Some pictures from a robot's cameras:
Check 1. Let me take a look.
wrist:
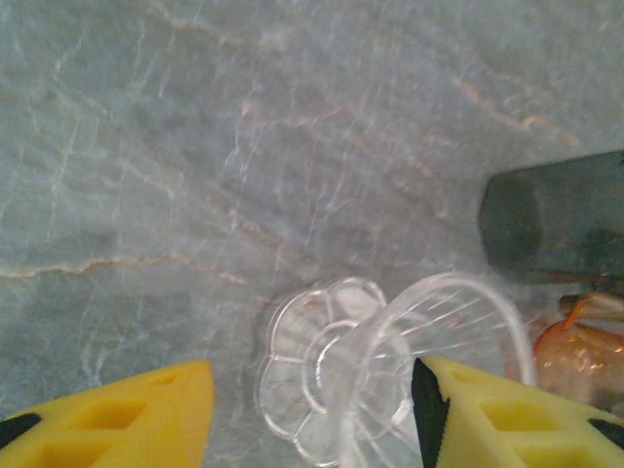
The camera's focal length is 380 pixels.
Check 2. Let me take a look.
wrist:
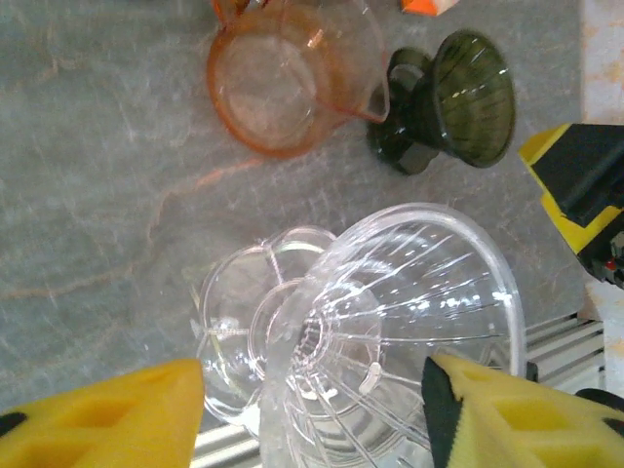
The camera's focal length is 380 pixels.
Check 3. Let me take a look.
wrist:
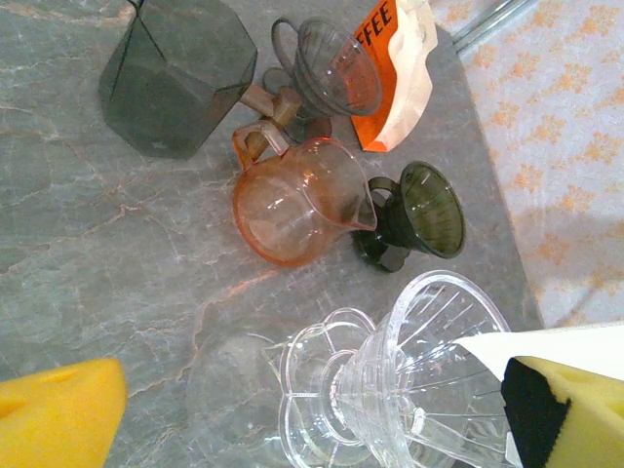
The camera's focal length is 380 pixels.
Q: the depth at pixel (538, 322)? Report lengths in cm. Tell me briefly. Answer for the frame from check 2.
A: Pixel (538, 322) sits 50.9 centimetres from the camera.
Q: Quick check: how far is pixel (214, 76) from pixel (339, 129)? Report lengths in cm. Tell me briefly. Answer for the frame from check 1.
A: The actual distance between pixel (214, 76) and pixel (339, 129) is close to 7.7 centimetres.
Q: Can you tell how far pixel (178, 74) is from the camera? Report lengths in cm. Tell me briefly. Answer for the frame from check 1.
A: The distance between the lens and pixel (178, 74) is 17.9 centimetres.
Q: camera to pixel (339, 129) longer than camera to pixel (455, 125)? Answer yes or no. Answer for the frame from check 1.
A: no
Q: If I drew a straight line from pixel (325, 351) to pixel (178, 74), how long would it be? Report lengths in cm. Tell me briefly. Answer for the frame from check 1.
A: The straight-line distance between pixel (325, 351) and pixel (178, 74) is 16.0 centimetres.
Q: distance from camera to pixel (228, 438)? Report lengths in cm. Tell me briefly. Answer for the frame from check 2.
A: From where the picture was taken, pixel (228, 438) is about 27.5 centimetres away.
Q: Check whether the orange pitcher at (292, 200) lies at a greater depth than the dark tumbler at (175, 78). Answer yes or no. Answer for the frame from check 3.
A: yes
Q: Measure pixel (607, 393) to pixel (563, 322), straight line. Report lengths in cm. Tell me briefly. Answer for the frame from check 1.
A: Between pixel (607, 393) and pixel (563, 322), the distance is 9.9 centimetres.
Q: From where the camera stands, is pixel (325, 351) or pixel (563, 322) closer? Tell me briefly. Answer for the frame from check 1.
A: Of pixel (325, 351) and pixel (563, 322), the shallower in depth is pixel (325, 351).
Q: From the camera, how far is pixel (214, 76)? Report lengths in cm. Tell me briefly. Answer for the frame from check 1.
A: The estimated depth of pixel (214, 76) from the camera is 18.8 centimetres.
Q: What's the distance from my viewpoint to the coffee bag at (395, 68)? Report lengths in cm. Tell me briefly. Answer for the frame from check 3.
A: The camera is separated from the coffee bag at (395, 68) by 41.2 centimetres.
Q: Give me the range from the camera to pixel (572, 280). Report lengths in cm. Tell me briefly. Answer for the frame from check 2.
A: Pixel (572, 280) sits 56.0 centimetres from the camera.
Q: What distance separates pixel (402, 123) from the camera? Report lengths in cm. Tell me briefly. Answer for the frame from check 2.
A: The range from the camera to pixel (402, 123) is 33.5 centimetres.
